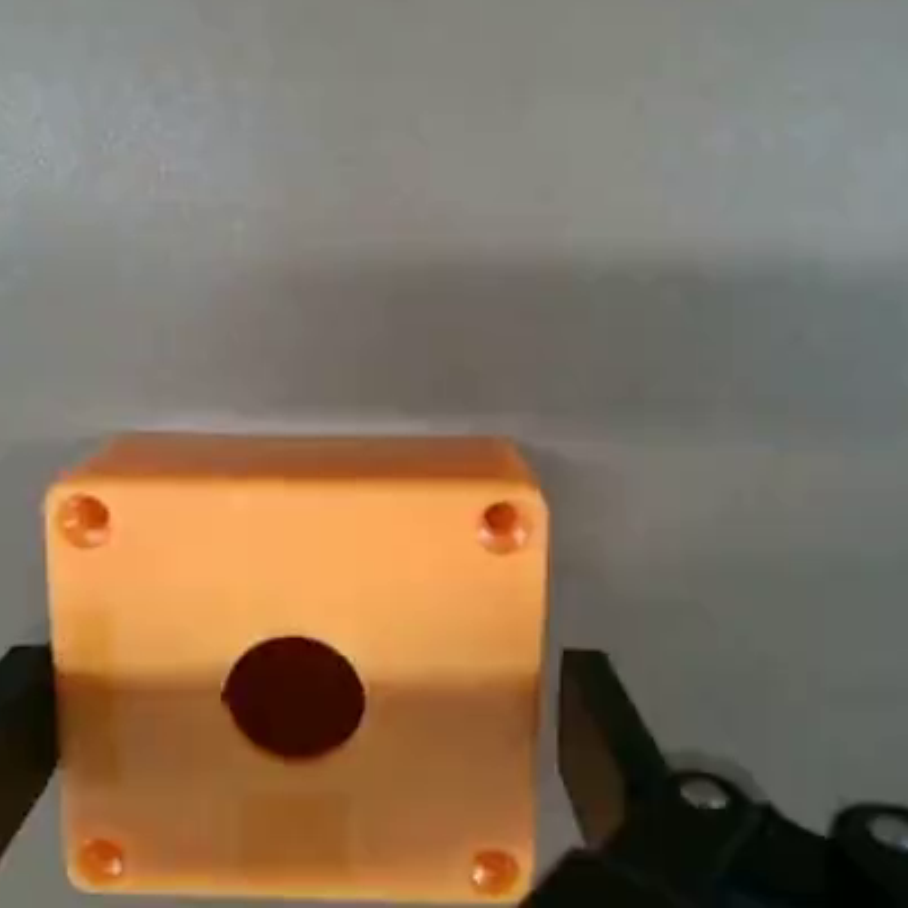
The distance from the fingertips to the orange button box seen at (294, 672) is 2.0 cm.
